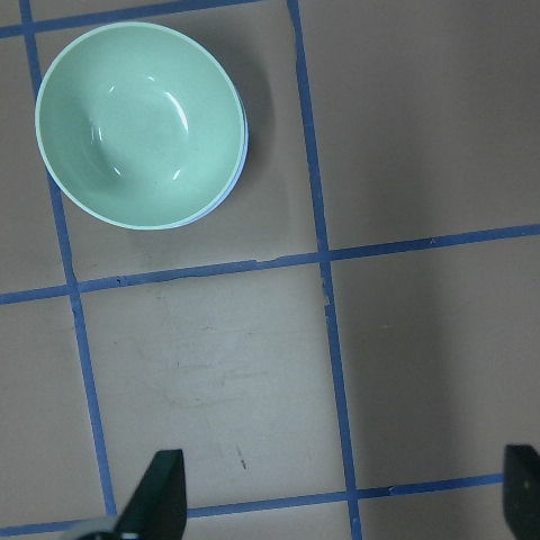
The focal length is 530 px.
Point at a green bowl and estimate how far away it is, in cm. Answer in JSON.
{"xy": [141, 123], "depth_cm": 46.6}
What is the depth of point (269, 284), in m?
0.50
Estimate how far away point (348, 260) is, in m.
0.50
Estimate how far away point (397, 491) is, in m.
0.53
